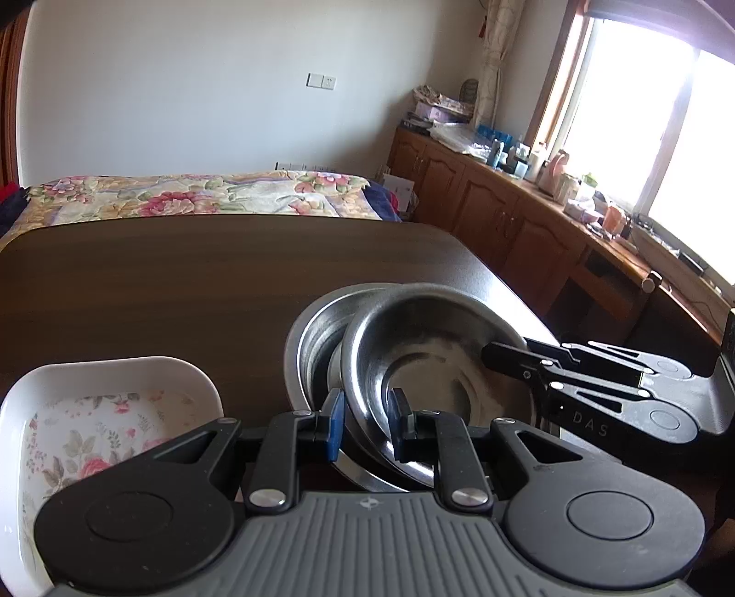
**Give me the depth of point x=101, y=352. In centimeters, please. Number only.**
19.6

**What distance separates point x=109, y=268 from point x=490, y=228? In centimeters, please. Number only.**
154.0

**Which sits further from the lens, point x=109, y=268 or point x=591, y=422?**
point x=109, y=268

